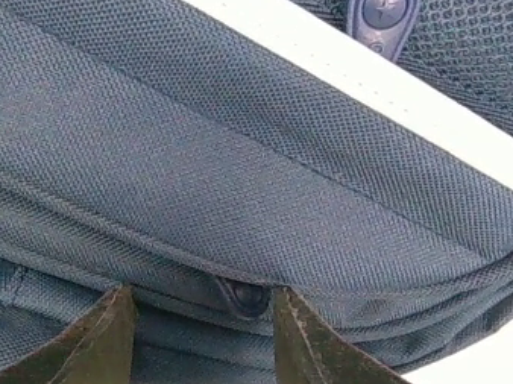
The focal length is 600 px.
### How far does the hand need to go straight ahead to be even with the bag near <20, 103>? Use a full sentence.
In the pointing direction, the distance still to close between the jaws and the bag near <20, 103> is 0.012 m.

